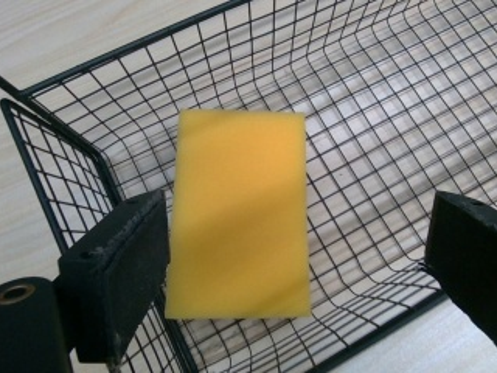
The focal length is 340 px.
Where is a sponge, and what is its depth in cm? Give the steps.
Position in the image: (238, 213)
Opposite edges: (237, 111), (237, 317)
Size in the image = 317 - 111 = 206 px
Physical size ~ 10.5 cm
Depth = focal length * physical size / size in the image = 340 * 10.5 / 206 = 17.3 cm
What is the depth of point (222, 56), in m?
0.226
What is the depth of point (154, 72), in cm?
22.1
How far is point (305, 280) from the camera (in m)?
0.163
